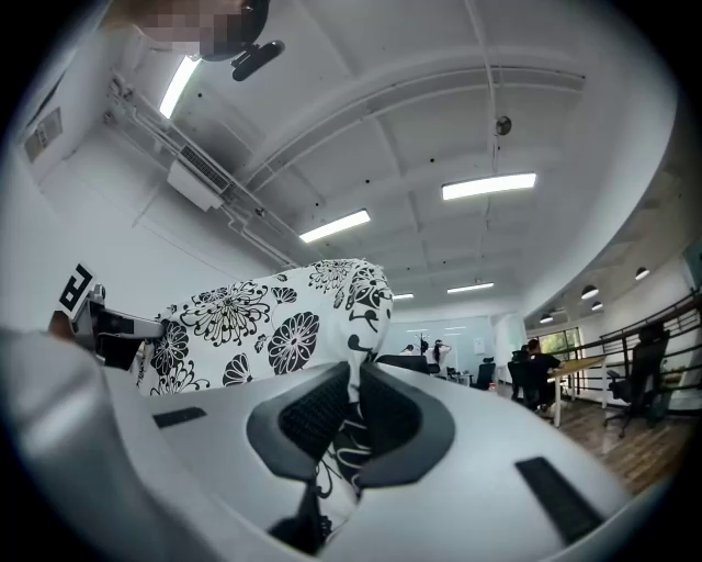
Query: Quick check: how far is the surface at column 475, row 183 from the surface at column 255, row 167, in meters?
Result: 3.580
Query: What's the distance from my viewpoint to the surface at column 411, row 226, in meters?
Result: 3.466
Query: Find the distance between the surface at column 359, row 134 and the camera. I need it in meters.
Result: 1.786
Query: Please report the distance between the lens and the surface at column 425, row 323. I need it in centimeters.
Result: 418.1
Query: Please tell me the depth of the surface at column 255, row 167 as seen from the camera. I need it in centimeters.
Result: 219.8
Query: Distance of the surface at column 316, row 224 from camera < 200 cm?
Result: No.
